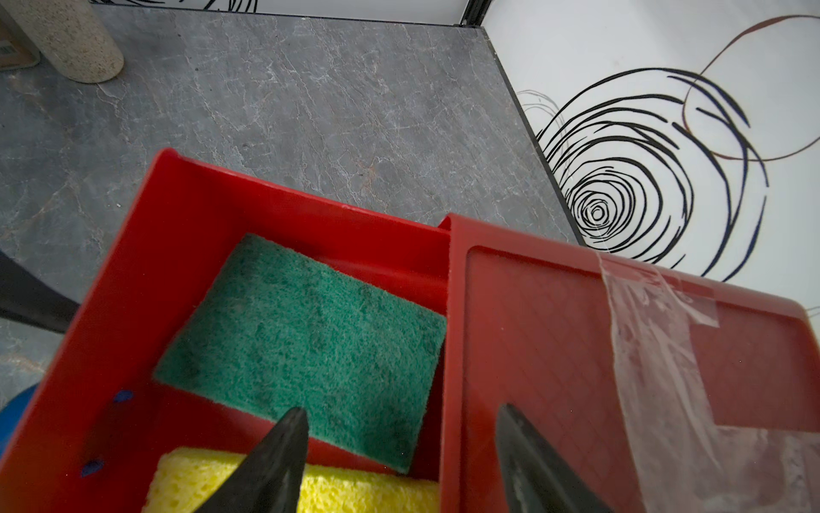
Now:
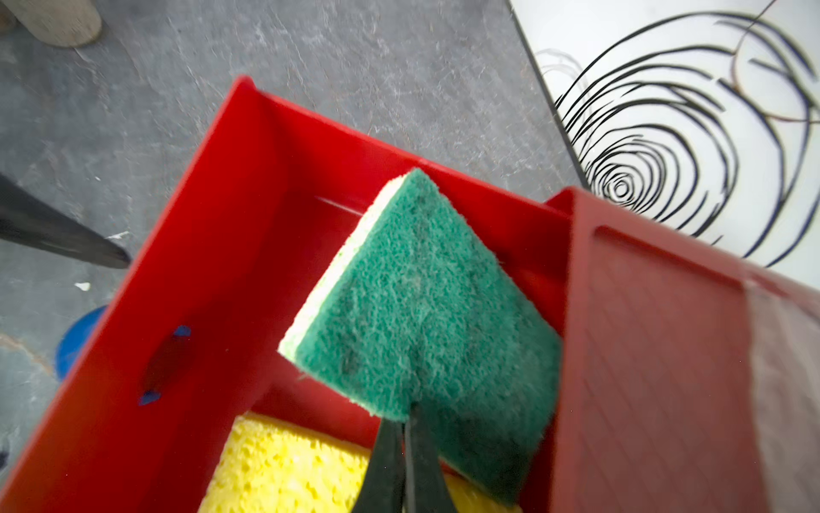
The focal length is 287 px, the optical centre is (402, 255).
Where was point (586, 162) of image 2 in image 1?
[566, 189]
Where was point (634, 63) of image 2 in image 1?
[602, 106]
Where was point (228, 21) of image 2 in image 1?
[242, 61]
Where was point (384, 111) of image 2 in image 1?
[386, 144]
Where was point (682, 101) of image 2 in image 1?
[644, 140]
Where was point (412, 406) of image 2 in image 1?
moved
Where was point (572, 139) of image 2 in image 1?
[552, 168]
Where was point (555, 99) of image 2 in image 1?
[536, 133]
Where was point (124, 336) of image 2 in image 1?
moved
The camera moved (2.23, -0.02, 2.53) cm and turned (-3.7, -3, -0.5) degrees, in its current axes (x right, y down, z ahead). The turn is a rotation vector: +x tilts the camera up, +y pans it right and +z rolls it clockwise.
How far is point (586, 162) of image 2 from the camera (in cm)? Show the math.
Same point in image 1: (566, 189)
Lens distortion: small
Without the rotation = (566, 189) rotated by (3.7, 3, 0.5) degrees = (590, 168)
Shift in y = 168 - 162 = 6 px, too small to triangulate
Depth by eye ~ 43.4 cm
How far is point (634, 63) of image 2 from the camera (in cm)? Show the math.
Same point in image 1: (602, 106)
Lens distortion: small, but non-square pixels can throw off triangulation
Depth by eye ~ 35.7 cm
